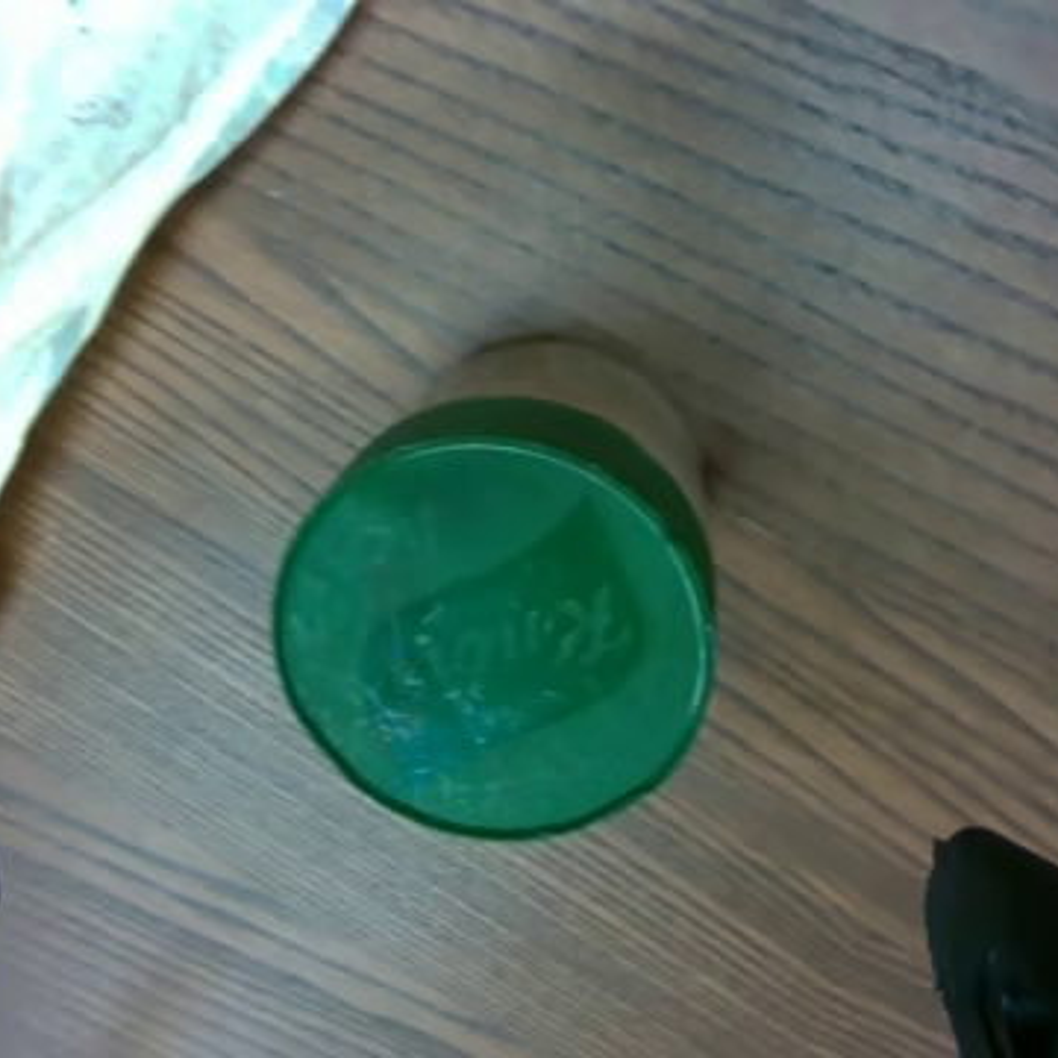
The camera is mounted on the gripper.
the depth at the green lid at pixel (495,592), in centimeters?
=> ~13.6 cm
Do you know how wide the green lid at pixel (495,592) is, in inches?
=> ~2.5 in
